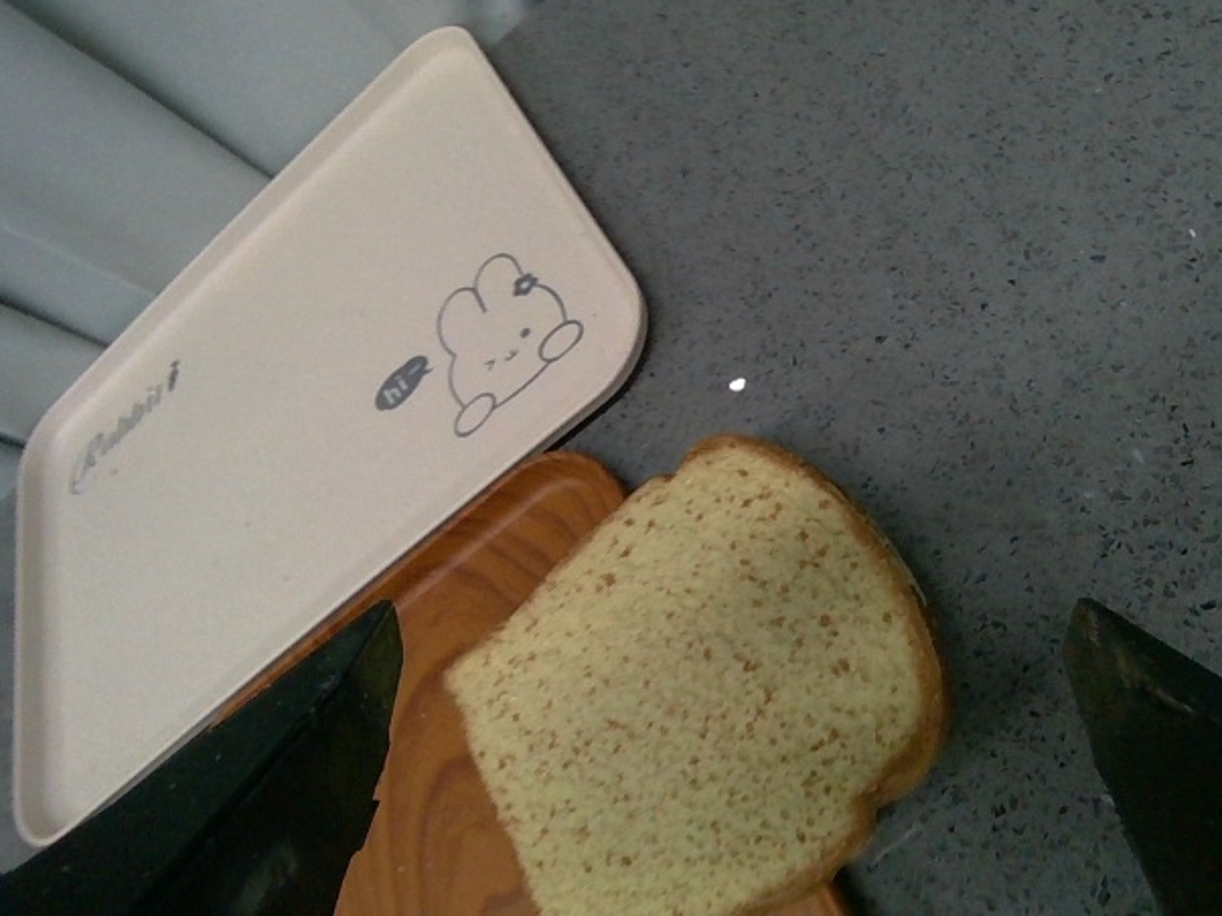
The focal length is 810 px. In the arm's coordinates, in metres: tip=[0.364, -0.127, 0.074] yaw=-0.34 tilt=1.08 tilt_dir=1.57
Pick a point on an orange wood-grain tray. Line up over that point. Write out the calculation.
Orange wood-grain tray: at (438, 856)
Where the gripper would land: (922, 716)
Offset right in the image: about -0.169 m
Offset up in the image: about -0.031 m
Image right, in the arm's axes = (cos(yaw), sin(yaw)) = (cos(-0.34), sin(-0.34)) = (0.943, -0.333)
Image up, in the arm's axes = (-sin(yaw), cos(yaw)) = (0.333, 0.943)
Move = offset right * image right + offset up * image up = -0.169 * (0.943, -0.333) + (-0.031) * (0.333, 0.943) = (-0.170, 0.027) m
Target = tip + move = (0.364, -0.127) + (-0.170, 0.027) = (0.194, -0.100) m
Length of the move = sqrt((-0.170)^2 + 0.027^2) = 0.172 m
Already lined up (within 0.02 m)? 0.172 >= 0.02, so no
